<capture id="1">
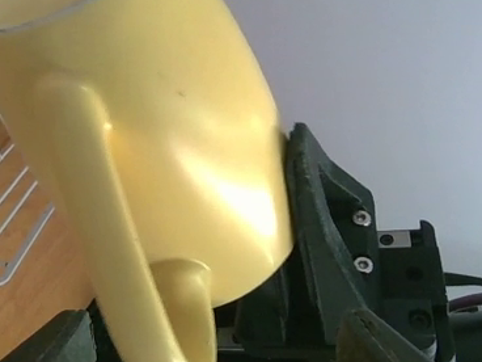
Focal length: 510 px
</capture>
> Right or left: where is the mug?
left
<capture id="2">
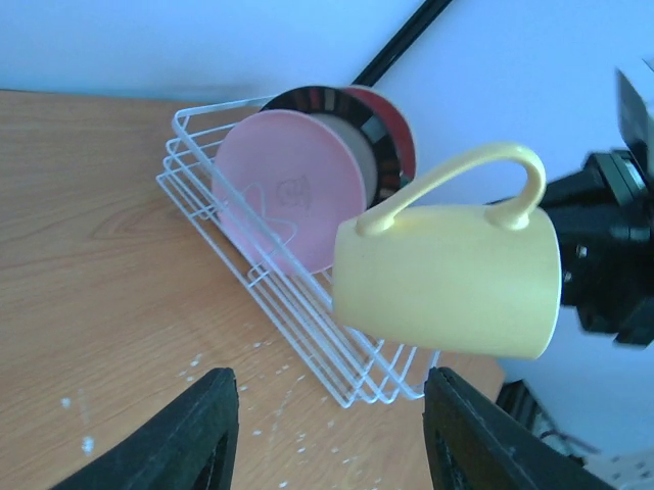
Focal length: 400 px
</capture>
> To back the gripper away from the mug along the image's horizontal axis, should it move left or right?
left
